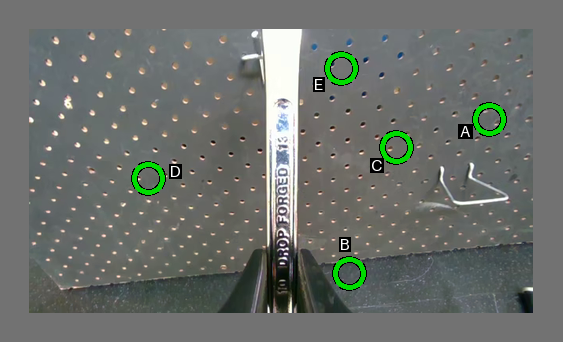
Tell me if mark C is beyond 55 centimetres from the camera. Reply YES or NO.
NO
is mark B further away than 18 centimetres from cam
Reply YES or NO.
YES
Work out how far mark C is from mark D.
22.7 centimetres
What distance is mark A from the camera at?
21.4 centimetres
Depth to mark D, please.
23.6 centimetres
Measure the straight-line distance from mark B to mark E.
22.0 centimetres
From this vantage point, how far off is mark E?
19.2 centimetres
